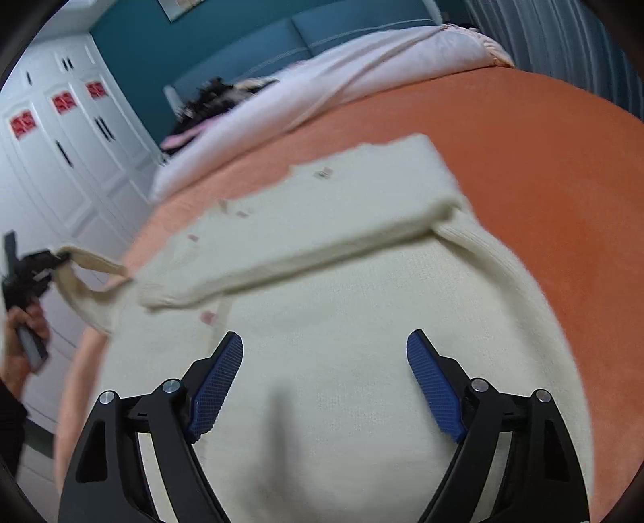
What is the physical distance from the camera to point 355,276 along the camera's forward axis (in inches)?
6.74

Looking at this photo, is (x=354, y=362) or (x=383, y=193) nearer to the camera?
(x=354, y=362)

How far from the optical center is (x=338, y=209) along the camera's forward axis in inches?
9.29

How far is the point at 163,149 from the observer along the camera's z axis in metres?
0.77

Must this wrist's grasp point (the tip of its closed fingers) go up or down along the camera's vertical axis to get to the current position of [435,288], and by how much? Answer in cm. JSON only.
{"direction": "up", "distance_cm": 2.6}

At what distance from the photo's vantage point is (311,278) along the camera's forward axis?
189 mm

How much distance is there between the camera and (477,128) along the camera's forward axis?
0.912ft

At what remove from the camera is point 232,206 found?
1.236 ft

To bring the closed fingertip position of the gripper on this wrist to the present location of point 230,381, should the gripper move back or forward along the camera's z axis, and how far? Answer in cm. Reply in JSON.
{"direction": "back", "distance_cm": 3.4}

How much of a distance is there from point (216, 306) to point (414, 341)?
17.8cm

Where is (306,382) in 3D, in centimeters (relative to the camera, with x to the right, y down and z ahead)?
(-1.0, 6.4, 13.3)

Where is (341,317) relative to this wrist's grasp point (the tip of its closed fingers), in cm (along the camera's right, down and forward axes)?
(1.0, -0.8, 2.5)

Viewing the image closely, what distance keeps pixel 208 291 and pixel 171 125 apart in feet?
6.59

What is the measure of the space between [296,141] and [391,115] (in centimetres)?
24.2

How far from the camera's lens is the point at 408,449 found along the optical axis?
0.287 ft

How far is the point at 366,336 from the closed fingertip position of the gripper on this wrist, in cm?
2.5

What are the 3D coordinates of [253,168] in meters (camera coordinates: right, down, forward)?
(-0.163, -0.239, 0.534)

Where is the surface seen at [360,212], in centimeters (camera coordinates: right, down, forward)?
(3.3, -5.2, 21.7)

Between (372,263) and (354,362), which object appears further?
(372,263)

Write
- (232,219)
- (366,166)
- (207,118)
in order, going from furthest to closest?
(207,118), (232,219), (366,166)

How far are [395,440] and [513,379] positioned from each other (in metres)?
0.06

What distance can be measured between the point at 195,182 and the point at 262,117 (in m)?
0.33

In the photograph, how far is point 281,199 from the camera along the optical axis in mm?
309

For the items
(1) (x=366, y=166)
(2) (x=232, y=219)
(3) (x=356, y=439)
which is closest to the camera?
(3) (x=356, y=439)

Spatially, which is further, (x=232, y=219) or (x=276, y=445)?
(x=232, y=219)

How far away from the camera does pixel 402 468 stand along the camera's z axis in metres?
0.08

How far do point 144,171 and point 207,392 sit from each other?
2040 mm
